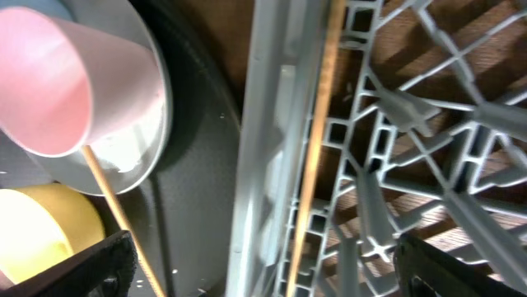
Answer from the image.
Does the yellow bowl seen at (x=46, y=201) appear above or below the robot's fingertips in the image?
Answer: Above.
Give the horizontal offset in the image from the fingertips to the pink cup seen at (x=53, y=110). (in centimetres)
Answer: 13.5 centimetres to the left.
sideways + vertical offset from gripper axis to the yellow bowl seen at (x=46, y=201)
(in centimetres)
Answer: 19.6 centimetres to the left and 7.4 centimetres down.
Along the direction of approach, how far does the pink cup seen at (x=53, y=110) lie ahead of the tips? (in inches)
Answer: ~3.7 inches.
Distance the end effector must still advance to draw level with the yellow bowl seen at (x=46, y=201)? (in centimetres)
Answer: ~12.5 centimetres.
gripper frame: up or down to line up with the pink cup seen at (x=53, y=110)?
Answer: Up.
